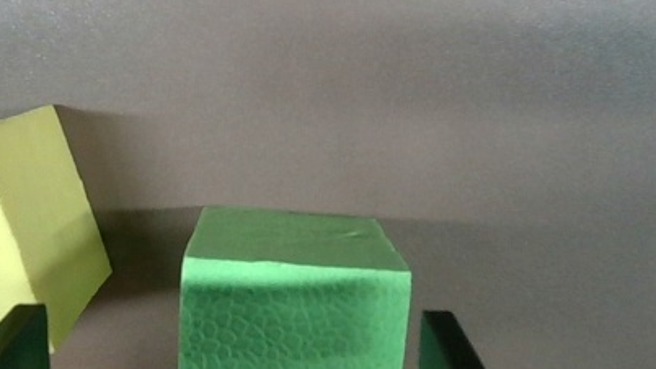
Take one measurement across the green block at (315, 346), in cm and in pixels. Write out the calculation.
Physical span: about 5.9 cm
Edge pixels: (180, 336), (401, 353)
Span in pixels = sqrt((401 - 180)^2 + (353 - 336)^2) = 222 px
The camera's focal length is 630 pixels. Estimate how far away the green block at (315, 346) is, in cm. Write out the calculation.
Depth = focal length * physical span / span in pixels = 630 * 5.9 / 222 = 16.7 cm
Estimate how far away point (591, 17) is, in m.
0.213
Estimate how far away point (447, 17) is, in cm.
21.4
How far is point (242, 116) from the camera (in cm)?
22.0
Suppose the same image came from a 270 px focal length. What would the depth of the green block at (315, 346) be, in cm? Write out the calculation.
Depth = focal length * physical span / span in pixels = 270 * 5.9 / 222 = 7.2 cm
